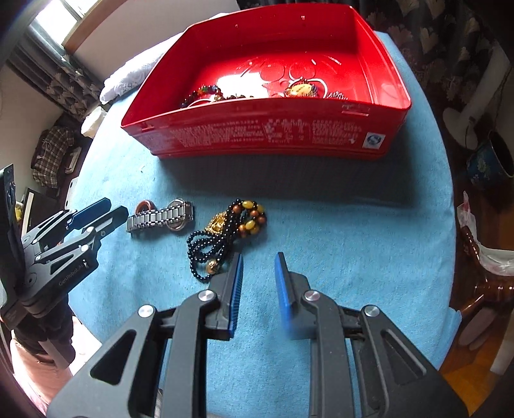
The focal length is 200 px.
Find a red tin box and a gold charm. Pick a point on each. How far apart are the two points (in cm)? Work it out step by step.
Red tin box: at (273, 135), depth: about 14.3 cm
Gold charm: at (217, 223), depth: about 16.2 cm
Difference in the image plane: about 8.2 cm
Depth difference = 16.2 - 14.3 = 1.9 cm
Straight-line distance = sqrt(difference in the image plane^2 + depth difference^2) = sqrt(8.2^2 + 1.9^2) = 8.4 cm
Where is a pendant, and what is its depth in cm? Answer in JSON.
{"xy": [300, 90], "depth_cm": 17.0}
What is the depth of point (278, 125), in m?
0.13
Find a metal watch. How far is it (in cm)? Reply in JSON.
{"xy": [163, 215], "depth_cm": 17.3}
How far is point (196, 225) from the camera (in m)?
0.17
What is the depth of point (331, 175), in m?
0.15
